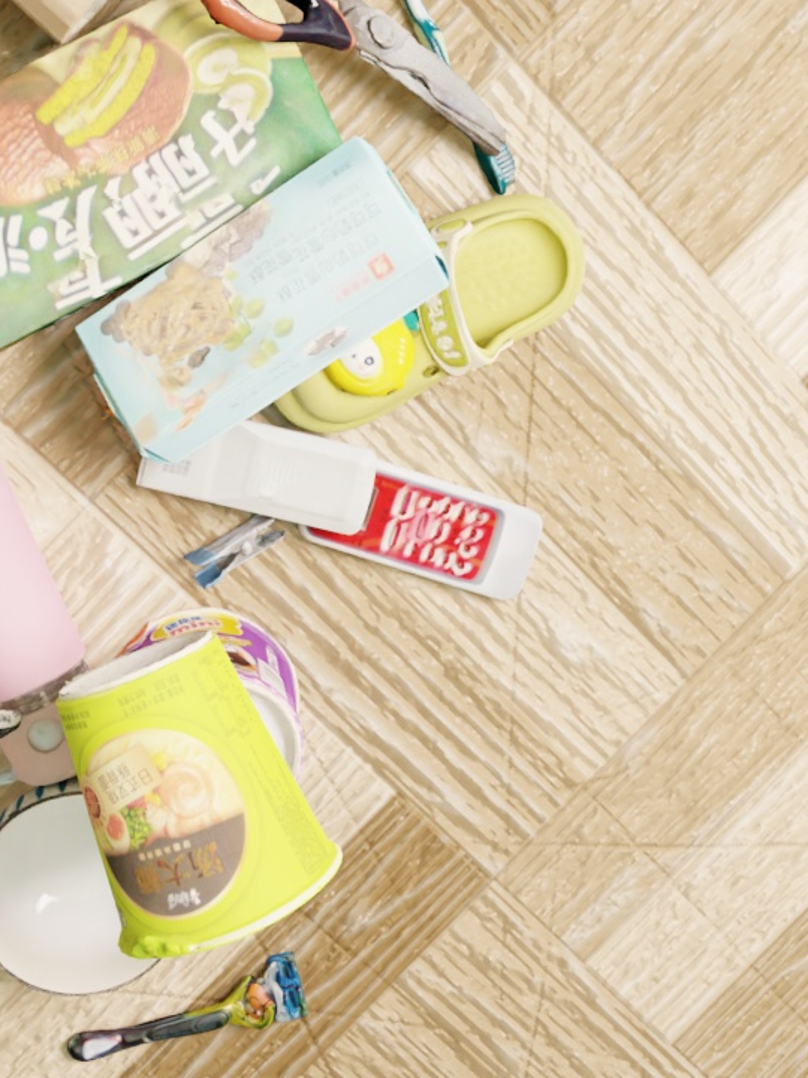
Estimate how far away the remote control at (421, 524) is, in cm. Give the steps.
Edge pixels: (302, 528), (516, 594)
True size across the view ~ 12.6 cm
Size in the image = sqrt((516 - 302)**2 + (594 - 528)**2) = 224 px
Focal length ~ 1370 px
Distance from the camera = focal length * true size / size in the image = 1370 * 12.6 / 224 = 77.1 cm
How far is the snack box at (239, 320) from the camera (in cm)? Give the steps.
Edge pixels: (109, 407), (413, 204)
True size across the view ~ 18.1 cm
Size in the image = sqrt((413 - 109)**2 + (407 - 204)**2) = 366 px
Distance from the camera = focal length * true size / size in the image = 1370 * 18.1 / 366 = 67.8 cm
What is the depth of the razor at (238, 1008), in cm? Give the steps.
Edge pixels: (65, 1046), (303, 984)
True size across the view ~ 14.3 cm
Size in the image = sqrt((303 - 65)**2 + (1046 - 984)**2) = 246 px
Distance from the camera = focal length * true size / size in the image = 1370 * 14.3 / 246 = 79.6 cm
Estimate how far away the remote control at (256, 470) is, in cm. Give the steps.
Edge pixels: (141, 458), (369, 512)
True size across the view ~ 12.6 cm
Size in the image = sqrt((369 - 141)**2 + (512 - 458)**2) = 234 px
Distance from the camera = focal length * true size / size in the image = 1370 * 12.6 / 234 = 73.8 cm
